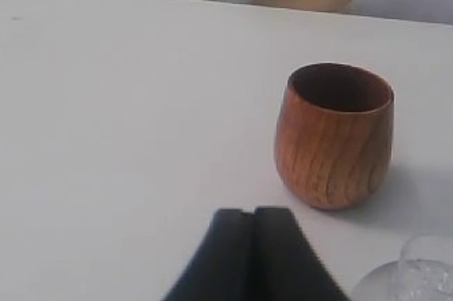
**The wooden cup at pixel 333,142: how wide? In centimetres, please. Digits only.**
6.9

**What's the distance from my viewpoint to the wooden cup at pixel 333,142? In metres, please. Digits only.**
0.393

